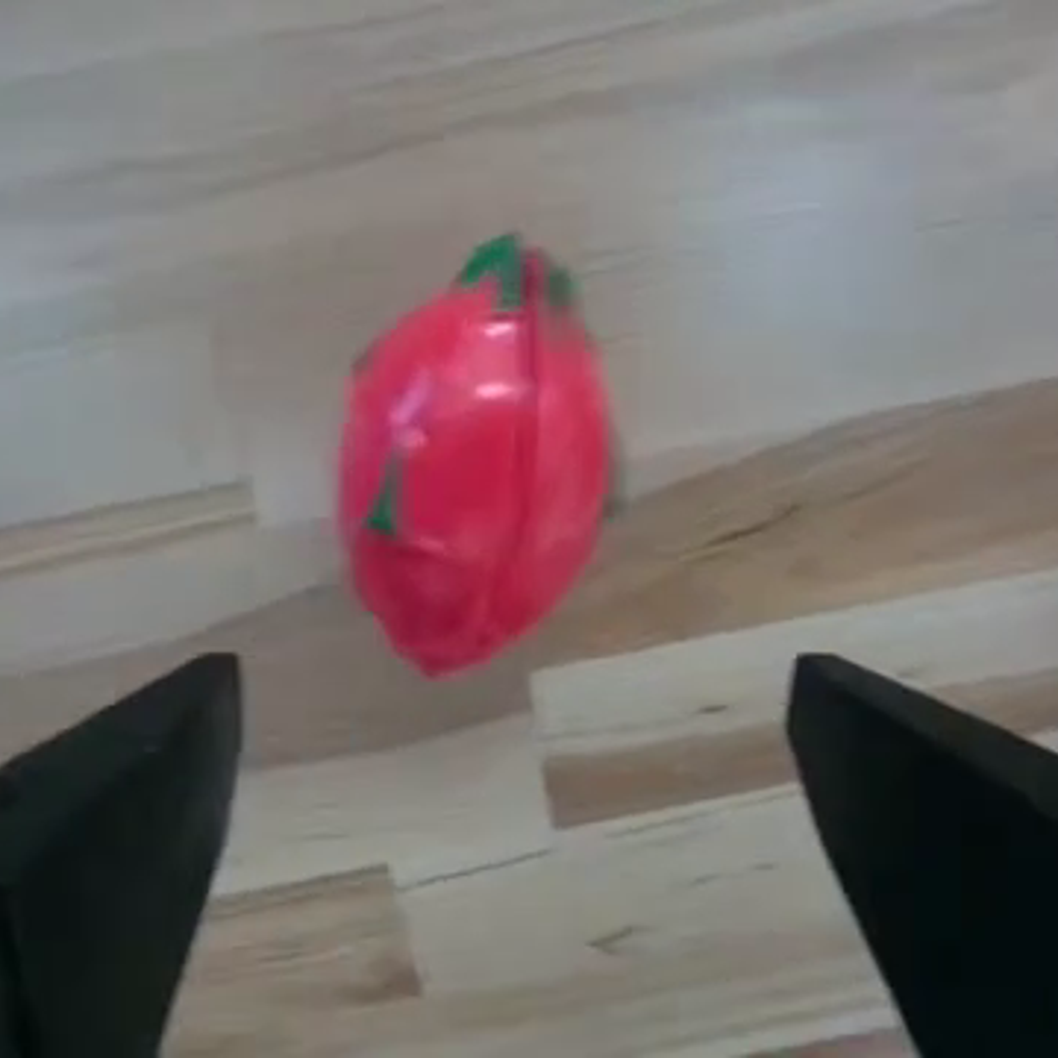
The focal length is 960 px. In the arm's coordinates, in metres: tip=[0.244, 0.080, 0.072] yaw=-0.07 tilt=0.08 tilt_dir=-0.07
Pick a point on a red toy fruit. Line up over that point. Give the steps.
Red toy fruit: at (474, 451)
Going straight down, the gripper lands at: (493, 559)
Offset right in the picture ≈ -0.003 m
Offset up in the picture ≈ 0.018 m
Picture right, in the arm's axes = (cos(yaw), sin(yaw)) = (cos(-0.07), sin(-0.07)) = (0.998, -0.070)
Picture up, in the arm's axes = (-sin(yaw), cos(yaw)) = (0.070, 0.998)
Move = offset right * picture right + offset up * picture up = -0.003 * (0.998, -0.070) + 0.018 * (0.070, 0.998) = (-0.002, 0.018) m
Goal = tip + move = (0.244, 0.080) + (-0.002, 0.018) = (0.242, 0.098) m
Length of the move = sqrt((-0.002)^2 + 0.018^2) = 0.018 m
Already lined up (within 0.02 m)? 0.018 < 0.02, so yes
